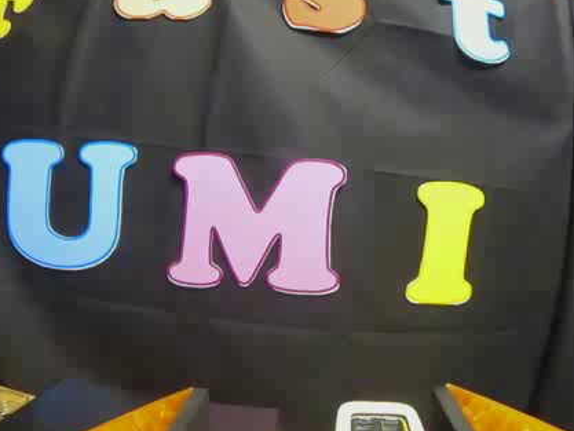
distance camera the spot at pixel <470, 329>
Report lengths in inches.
36.4 inches.
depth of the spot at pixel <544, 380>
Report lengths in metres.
0.927 metres.
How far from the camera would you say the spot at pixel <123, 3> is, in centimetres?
90.0 centimetres.
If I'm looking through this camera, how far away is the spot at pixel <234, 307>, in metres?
0.894 metres.
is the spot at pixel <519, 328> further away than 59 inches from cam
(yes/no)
No.
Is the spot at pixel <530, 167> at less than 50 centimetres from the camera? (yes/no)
No.
